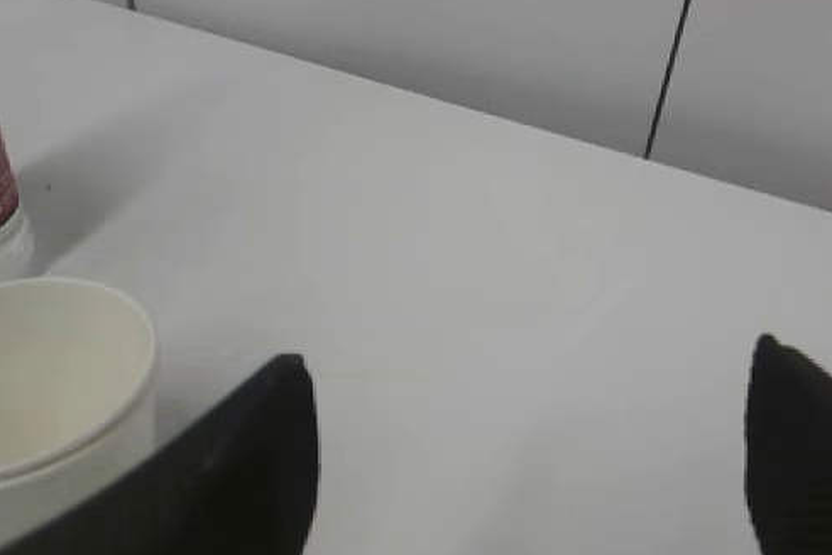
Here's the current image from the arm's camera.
Question: If you had to point to where the cup located at (76,346) isn't, would you point right or left of centre?
Answer: right

Question: Suppose the lens faces south horizontally: is the cup located at (76,346) more to the west or east of the image centre?
Answer: east

